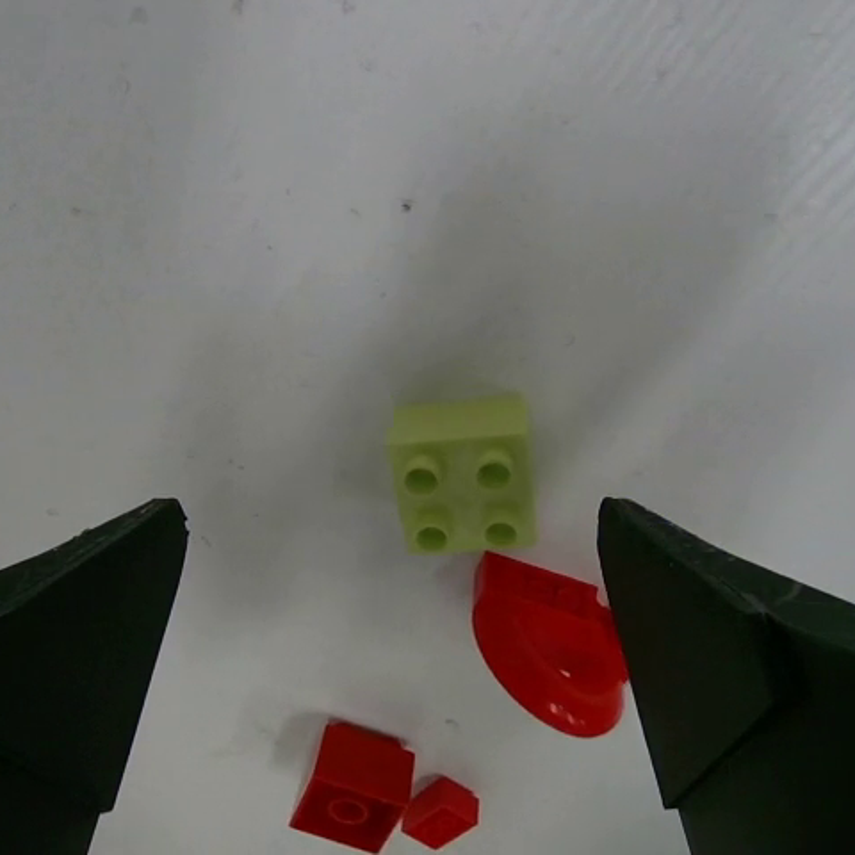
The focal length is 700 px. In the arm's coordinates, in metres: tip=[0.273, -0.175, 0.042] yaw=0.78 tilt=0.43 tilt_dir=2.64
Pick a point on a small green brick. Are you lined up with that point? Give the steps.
Small green brick: at (462, 455)
Spot straight below the gripper: (391, 492)
Gap right in the picture ≈ 0.016 m
Gap up in the picture ≈ 0.010 m
Picture right, in the arm's axes = (cos(yaw), sin(yaw)) = (cos(0.78), sin(0.78)) = (0.711, 0.703)
Picture up, in the arm's axes = (-sin(yaw), cos(yaw)) = (-0.703, 0.711)
Move = gap right · picture right + gap up · picture up = 0.016 · (0.711, 0.703) + 0.010 · (-0.703, 0.711) = (0.004, 0.018) m
New position = tip + move = (0.273, -0.175) + (0.004, 0.018) = (0.277, -0.157) m
Length of the move = √(0.004² + 0.018²) = 0.018 m
Lined up (within 0.02 m)? 0.018 < 0.02, so yes
